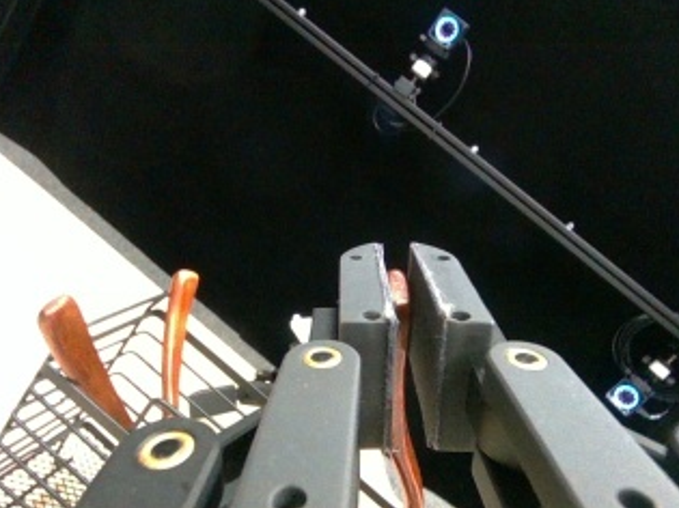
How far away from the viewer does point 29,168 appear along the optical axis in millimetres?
1506

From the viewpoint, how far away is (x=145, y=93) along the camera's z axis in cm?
136.5

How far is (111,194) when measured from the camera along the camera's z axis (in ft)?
4.839

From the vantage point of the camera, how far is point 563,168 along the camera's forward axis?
115.4 cm

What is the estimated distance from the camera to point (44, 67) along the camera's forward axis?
1414mm

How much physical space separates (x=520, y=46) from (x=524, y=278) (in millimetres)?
592

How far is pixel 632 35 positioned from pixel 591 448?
1318 millimetres

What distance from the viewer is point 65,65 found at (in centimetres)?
139.7

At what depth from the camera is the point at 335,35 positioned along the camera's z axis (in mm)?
1198

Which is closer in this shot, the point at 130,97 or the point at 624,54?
the point at 624,54

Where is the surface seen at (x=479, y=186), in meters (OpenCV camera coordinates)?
(0.369, -0.179, 1.216)

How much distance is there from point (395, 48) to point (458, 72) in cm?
16.9

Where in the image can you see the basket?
[59,435]

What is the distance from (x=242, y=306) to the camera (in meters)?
1.464

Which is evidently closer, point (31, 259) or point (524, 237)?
point (31, 259)

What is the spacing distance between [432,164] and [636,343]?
28.78 inches

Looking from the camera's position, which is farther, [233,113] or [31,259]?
[233,113]

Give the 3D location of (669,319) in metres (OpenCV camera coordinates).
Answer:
(0.819, 0.163, 1.129)
